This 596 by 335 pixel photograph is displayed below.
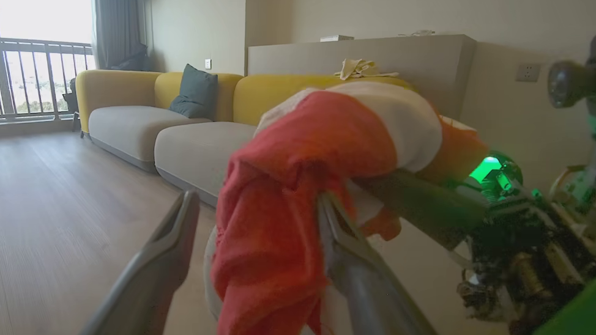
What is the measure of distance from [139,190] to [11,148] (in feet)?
5.037

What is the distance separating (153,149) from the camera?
66.15 inches

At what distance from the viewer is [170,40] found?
2.711m

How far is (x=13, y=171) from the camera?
5.395ft

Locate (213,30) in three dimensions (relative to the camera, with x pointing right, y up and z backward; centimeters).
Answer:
(-67.8, 111.1, -234.0)

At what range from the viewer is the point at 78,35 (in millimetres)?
2783

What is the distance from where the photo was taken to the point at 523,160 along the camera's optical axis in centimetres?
151.4

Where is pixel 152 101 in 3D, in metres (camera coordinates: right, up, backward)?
(-1.248, 0.568, -2.451)

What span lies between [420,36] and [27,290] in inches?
68.84

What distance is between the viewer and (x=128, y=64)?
2.809m

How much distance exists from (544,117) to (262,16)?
184.2 centimetres

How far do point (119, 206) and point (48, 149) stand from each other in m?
1.384

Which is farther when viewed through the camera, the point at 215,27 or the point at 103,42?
the point at 103,42

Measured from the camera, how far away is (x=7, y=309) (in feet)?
2.366

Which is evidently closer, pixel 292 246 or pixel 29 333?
pixel 292 246

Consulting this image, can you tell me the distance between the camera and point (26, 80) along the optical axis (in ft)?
8.305

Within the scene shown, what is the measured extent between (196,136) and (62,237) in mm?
687

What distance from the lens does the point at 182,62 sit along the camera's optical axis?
2655 mm

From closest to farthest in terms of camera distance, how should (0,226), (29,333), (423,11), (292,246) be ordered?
(292,246) < (29,333) < (0,226) < (423,11)

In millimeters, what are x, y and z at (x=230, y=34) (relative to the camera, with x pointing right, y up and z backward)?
(-513, 1022, -2238)

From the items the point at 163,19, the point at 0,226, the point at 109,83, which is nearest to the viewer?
the point at 0,226

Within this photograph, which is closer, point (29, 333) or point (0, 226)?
point (29, 333)

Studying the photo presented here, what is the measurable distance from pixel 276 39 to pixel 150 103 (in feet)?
3.909
